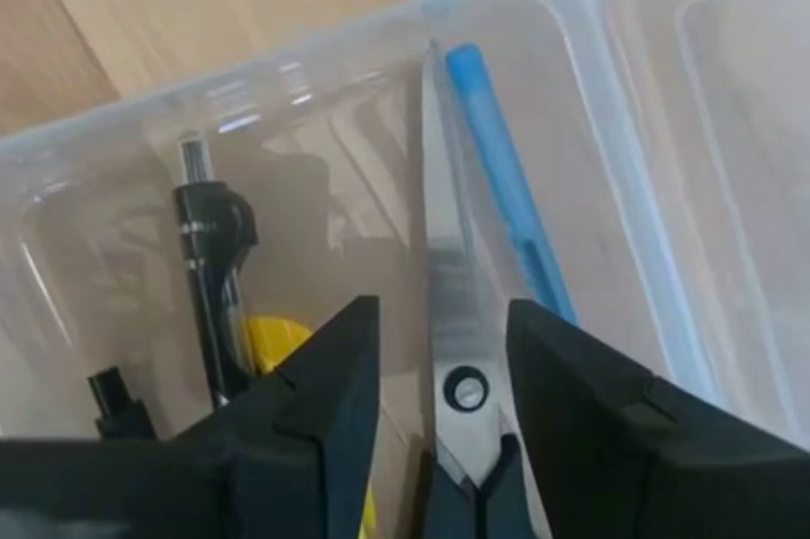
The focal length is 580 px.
Operator: Would it be wrong to deny that the blades is to the right of the black pen @ 209,279, from the camera's perspective?
Robot: yes
Operator: Along the image's horizontal, which way should someone push the black pen @ 209,279 to move it toward the scissors, left or right?
Robot: right
